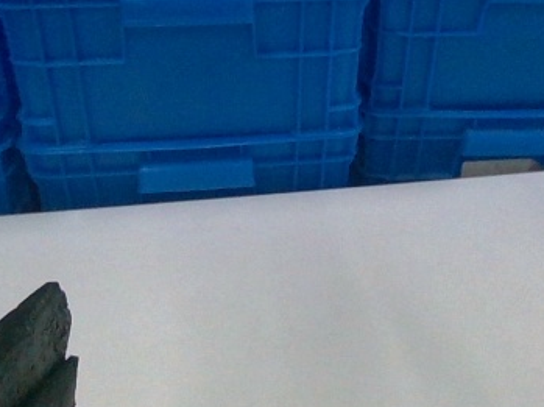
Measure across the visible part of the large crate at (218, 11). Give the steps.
Physical size ≈ 29.1 cm
Opposite edges: (5, 25), (366, 2)
Size in the image = √((366 - 5)² + (25 - 2)²) = 362 px
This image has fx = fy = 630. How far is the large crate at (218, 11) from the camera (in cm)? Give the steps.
Depth = focal length · physical size / size in the image = 630 · 29.1 / 362 = 50.6 cm
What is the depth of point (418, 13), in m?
0.573
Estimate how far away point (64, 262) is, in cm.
49.9
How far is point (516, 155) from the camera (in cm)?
64.0
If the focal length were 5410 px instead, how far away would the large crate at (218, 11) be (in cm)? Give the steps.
Depth = focal length · physical size / size in the image = 5410 · 29.1 / 362 = 434.9 cm
